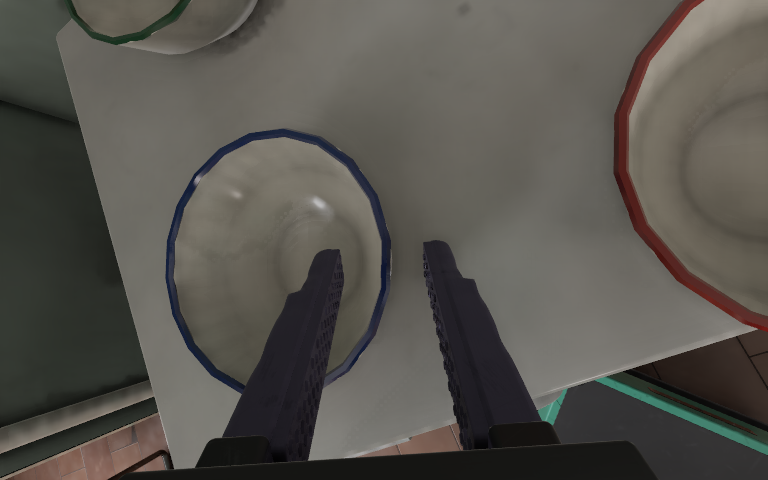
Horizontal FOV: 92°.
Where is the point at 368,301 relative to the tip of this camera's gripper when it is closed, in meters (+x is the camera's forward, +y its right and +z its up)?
(0.057, -0.009, -0.027)

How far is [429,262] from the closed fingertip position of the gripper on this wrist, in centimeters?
3.0

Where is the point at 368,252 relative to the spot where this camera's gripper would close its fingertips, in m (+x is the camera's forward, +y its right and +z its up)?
(0.069, -0.009, 0.002)

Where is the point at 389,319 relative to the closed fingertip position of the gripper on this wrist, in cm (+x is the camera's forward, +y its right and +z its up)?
(7.5, 0.4, -4.2)

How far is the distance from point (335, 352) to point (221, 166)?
13.2 cm

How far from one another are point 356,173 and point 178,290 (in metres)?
0.140

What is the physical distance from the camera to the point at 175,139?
0.319 m

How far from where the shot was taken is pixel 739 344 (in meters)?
0.721

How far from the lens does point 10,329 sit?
15.47 inches

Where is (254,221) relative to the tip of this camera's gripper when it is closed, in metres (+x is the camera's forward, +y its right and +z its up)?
(0.093, -0.091, 0.023)

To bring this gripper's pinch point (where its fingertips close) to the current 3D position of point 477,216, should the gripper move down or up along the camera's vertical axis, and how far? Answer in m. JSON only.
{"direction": "up", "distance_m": 0.024}

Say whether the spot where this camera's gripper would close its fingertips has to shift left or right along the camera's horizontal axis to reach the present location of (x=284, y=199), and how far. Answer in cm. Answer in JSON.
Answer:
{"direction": "left", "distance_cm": 6.8}

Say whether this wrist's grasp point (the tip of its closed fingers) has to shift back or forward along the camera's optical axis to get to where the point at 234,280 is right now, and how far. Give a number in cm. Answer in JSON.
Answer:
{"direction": "forward", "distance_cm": 9.1}

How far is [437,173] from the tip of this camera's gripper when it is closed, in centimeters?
9.2

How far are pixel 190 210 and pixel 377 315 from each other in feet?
0.468

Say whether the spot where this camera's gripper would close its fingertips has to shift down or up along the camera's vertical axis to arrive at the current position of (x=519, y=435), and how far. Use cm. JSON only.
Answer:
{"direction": "down", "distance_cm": 2.6}

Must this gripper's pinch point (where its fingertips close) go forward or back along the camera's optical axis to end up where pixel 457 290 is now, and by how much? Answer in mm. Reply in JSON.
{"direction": "back", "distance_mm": 47}

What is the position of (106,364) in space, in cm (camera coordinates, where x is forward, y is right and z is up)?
(45.8, -34.3, -15.4)

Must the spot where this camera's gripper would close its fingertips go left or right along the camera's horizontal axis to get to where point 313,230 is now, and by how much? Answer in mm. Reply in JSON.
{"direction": "left", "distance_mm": 49}

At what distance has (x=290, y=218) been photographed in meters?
0.266
